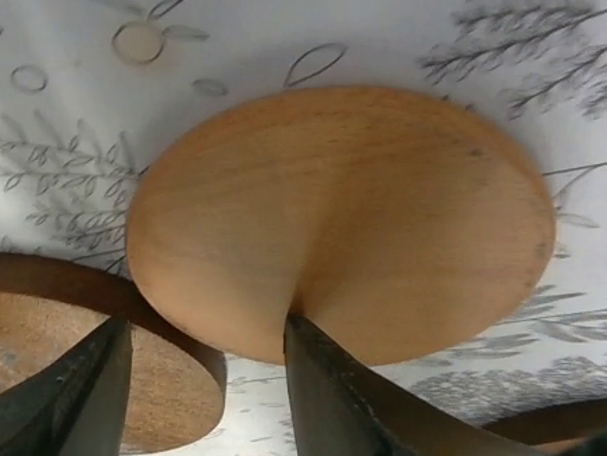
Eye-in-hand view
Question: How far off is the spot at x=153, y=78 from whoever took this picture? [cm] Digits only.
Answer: 10.3

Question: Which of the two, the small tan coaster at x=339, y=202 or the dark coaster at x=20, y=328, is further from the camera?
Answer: dark coaster

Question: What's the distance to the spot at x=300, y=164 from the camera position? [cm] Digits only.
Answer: 11.2

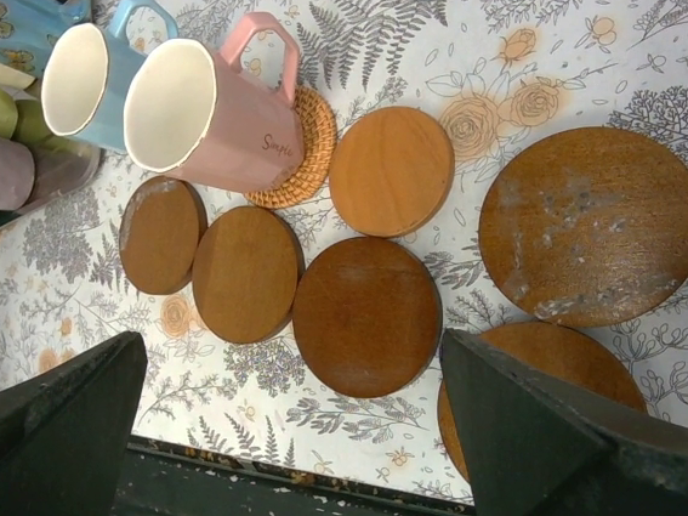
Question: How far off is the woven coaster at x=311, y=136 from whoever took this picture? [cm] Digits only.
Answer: 39.7

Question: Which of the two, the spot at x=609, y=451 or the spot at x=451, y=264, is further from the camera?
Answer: spot at x=451, y=264

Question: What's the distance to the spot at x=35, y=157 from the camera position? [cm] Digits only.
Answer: 60.0

